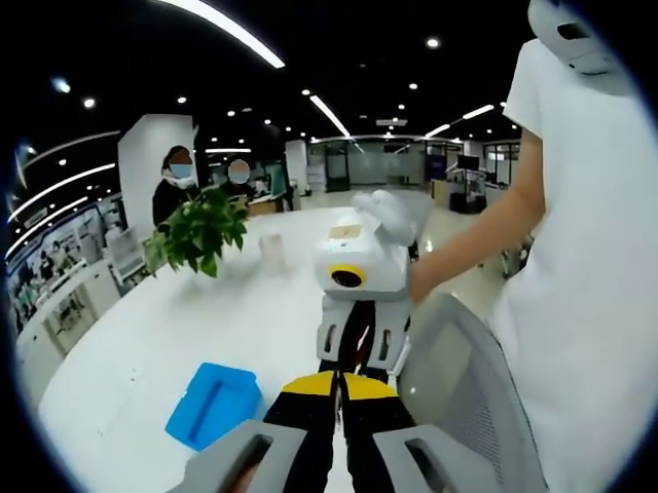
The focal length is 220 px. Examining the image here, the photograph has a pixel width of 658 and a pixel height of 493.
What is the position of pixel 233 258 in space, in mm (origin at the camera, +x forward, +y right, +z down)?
(894, -483, -37)

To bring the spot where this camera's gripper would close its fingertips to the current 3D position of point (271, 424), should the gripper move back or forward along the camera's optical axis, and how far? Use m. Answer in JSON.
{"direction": "back", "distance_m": 0.060}

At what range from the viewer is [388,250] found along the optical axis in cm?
15.1

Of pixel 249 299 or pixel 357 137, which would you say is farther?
pixel 357 137

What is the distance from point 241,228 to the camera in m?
0.654

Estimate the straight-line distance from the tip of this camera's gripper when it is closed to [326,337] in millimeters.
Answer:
75

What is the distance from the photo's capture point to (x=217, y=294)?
24.82 inches

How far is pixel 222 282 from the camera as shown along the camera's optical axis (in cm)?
70.1

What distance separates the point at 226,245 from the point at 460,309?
1.126 metres

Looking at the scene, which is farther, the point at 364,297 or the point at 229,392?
the point at 229,392

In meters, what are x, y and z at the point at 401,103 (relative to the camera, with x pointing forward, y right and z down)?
(3.382, 1.233, -3.339)

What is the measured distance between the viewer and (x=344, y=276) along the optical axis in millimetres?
158

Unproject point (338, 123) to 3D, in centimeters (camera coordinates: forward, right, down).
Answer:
(443.4, -5.6, -345.9)

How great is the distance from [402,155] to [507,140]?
295.6 cm

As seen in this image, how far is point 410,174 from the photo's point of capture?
4872mm

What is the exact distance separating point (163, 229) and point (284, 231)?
703 mm

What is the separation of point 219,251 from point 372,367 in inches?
24.79

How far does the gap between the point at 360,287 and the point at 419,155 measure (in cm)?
571.8

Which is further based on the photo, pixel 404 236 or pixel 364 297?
pixel 364 297

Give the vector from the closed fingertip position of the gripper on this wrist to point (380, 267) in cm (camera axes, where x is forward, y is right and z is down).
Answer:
(3.2, 2.4, -5.8)

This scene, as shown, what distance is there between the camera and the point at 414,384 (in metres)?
0.311

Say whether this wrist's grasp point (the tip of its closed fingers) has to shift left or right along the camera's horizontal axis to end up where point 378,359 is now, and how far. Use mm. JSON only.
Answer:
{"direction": "right", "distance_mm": 27}

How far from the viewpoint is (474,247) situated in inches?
9.22

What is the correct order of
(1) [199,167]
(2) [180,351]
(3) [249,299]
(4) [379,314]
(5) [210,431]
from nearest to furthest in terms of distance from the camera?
(4) [379,314], (5) [210,431], (2) [180,351], (3) [249,299], (1) [199,167]

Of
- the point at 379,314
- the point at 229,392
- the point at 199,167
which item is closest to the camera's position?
the point at 379,314

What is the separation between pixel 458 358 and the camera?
26.0 centimetres

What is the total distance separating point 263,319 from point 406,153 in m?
5.485
